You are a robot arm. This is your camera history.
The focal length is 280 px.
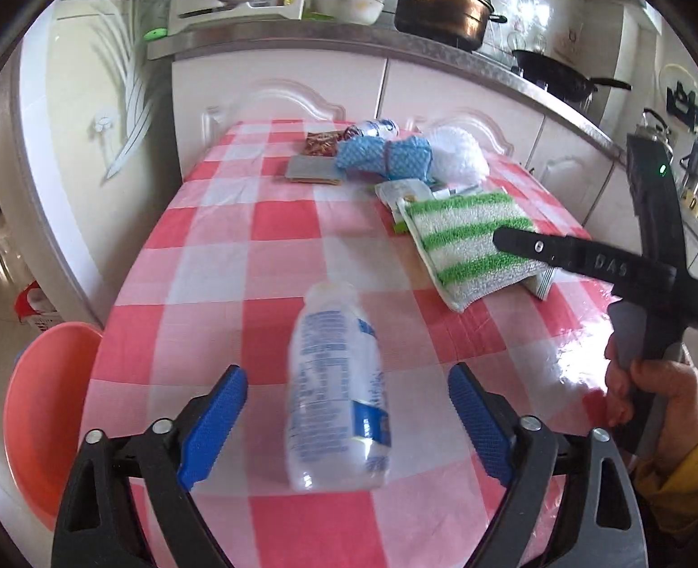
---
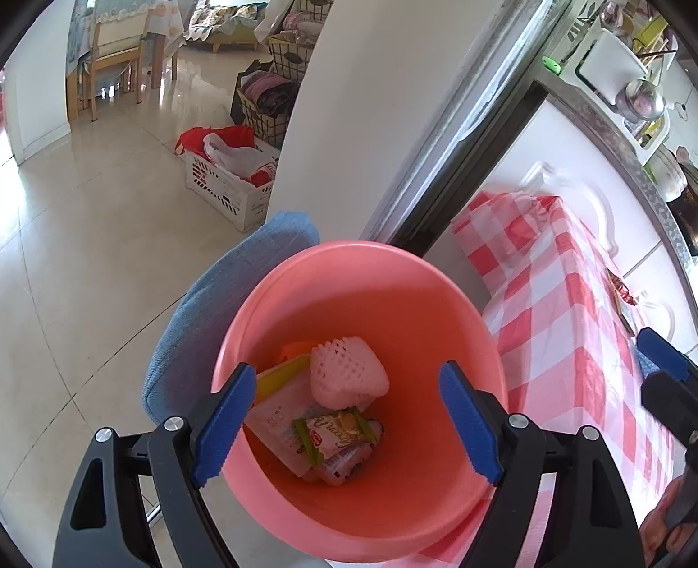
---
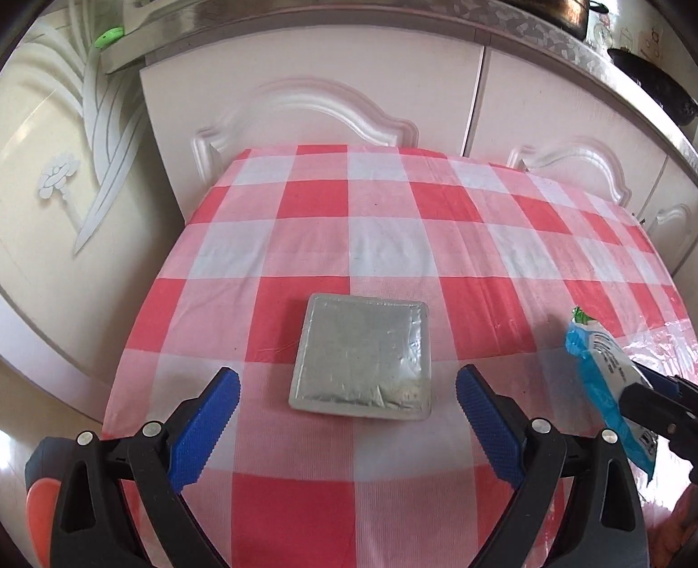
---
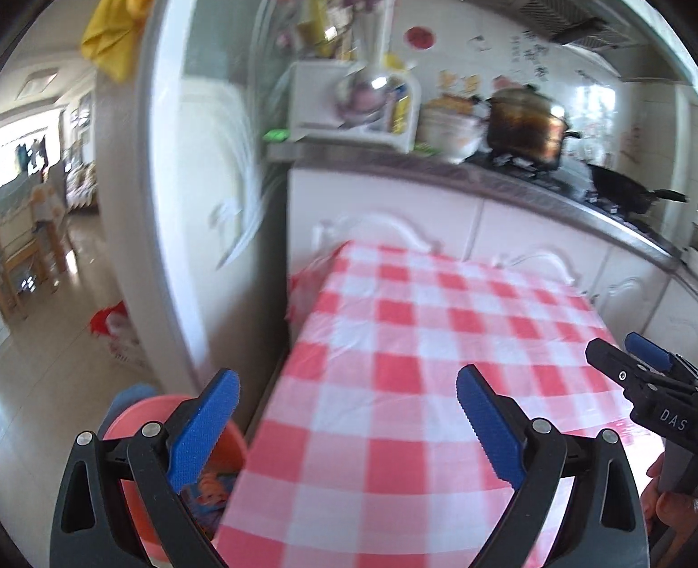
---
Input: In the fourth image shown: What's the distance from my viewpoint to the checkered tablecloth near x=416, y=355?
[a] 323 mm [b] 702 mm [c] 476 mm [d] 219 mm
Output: a
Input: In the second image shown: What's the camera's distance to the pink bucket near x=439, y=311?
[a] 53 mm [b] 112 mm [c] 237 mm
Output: c
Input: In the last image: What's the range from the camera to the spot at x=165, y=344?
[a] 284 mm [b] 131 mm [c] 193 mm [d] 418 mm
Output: d
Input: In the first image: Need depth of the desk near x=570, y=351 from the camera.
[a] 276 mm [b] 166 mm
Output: b
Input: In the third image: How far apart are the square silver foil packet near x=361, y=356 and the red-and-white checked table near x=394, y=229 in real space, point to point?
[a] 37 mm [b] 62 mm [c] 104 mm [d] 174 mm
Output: c
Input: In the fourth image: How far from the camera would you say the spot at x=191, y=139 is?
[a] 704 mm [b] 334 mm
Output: b
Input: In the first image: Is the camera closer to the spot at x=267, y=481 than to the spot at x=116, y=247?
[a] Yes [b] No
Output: a
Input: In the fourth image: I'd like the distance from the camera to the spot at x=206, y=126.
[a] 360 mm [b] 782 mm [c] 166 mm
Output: a
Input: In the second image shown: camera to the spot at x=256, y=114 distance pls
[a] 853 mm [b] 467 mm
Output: a
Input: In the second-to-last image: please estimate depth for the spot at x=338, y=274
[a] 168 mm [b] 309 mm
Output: a
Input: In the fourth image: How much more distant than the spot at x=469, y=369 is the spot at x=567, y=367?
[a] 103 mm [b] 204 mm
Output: b
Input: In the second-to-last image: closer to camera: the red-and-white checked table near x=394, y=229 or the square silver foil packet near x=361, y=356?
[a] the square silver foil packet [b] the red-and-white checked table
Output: a
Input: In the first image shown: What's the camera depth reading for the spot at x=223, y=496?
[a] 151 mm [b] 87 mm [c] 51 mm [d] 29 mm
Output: b
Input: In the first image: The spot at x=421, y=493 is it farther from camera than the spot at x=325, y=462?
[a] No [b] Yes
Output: b
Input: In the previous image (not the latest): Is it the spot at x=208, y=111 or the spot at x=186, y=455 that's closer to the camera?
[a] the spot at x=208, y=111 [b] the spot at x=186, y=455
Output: b
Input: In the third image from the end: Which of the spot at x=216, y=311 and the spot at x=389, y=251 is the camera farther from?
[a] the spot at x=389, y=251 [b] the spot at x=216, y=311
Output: a
